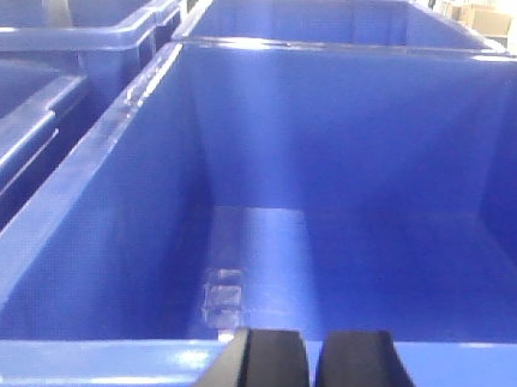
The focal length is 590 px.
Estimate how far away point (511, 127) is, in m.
0.571
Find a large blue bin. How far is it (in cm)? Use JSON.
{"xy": [263, 16], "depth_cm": 99.3}
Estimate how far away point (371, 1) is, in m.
1.004
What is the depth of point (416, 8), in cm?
94.4
